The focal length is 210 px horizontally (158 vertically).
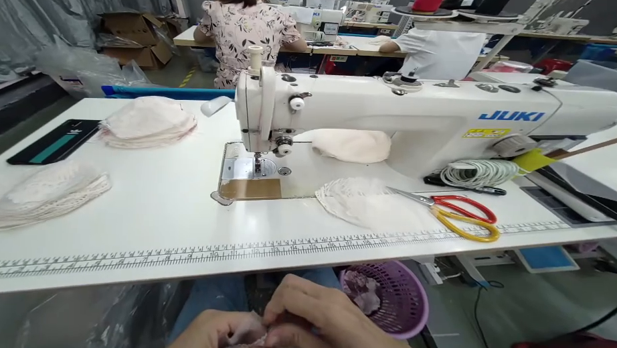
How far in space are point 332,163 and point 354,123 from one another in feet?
0.53

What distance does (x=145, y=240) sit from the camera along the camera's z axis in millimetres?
266

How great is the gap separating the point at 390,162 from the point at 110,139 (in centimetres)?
55.2

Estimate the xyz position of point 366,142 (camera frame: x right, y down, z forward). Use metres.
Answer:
(0.121, -0.091, 0.457)

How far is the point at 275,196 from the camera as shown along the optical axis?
1.149ft

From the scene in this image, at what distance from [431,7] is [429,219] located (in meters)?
0.52

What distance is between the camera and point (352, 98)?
0.780 feet

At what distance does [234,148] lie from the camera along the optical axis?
41.2 centimetres

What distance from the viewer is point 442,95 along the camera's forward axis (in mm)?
262

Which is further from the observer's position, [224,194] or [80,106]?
[80,106]

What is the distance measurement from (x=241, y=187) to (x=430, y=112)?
30.9 cm

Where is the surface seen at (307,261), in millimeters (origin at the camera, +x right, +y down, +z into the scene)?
(-4, 144, 288)

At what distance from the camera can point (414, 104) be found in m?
0.26

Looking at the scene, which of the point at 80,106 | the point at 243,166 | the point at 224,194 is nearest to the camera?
the point at 224,194

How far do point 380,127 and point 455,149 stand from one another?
5.80 inches

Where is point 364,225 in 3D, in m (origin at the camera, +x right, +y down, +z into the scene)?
(0.081, 0.100, 0.341)

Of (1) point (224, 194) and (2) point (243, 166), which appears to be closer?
(1) point (224, 194)

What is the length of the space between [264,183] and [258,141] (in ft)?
0.37

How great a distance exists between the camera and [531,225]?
0.41 m

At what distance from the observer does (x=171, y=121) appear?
14.42 inches

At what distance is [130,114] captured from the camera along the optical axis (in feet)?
1.15

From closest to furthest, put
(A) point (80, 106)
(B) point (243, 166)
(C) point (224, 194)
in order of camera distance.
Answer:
(C) point (224, 194)
(B) point (243, 166)
(A) point (80, 106)
